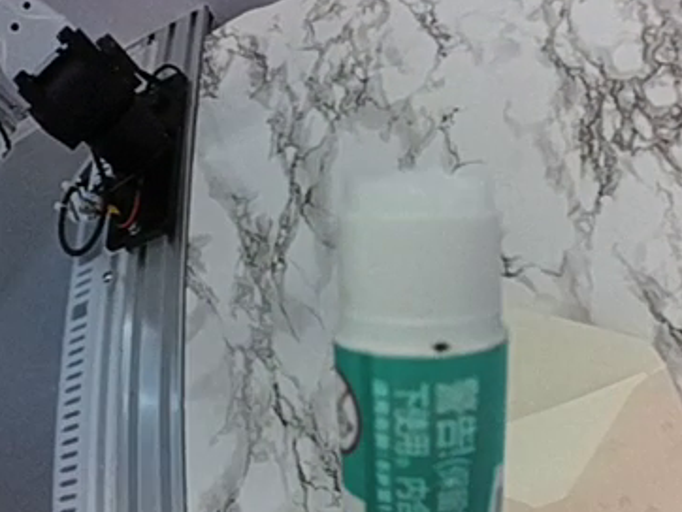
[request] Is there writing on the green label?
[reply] Yes, there is.
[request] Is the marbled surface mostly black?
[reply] No, it's mostly white.
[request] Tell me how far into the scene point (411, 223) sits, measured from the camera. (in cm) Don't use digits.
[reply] Six centimetres
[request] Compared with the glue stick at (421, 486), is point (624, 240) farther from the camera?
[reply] Yep
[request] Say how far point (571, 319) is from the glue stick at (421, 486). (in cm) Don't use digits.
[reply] Thirty centimetres
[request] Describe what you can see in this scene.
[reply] A white and green tube with Chinese writing on its label is close to the camera, above a white surface with dark marble veins. On the left is a silver metal rail with a black device and some wires attached to it. A pale cream, flat-sided object lies behind the tube on the right.
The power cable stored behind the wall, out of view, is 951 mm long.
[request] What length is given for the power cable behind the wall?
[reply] The power cable is 951 mm long.
